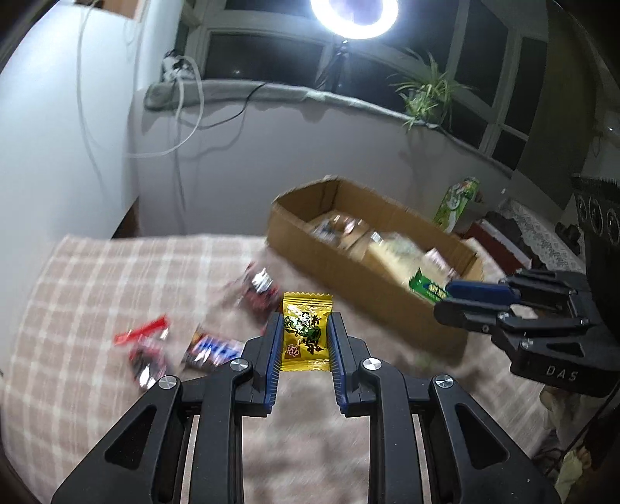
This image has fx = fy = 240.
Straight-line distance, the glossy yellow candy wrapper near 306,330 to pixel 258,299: 98 mm.
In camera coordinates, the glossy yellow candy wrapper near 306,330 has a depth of 110 mm.
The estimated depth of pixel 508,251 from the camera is 613 mm.
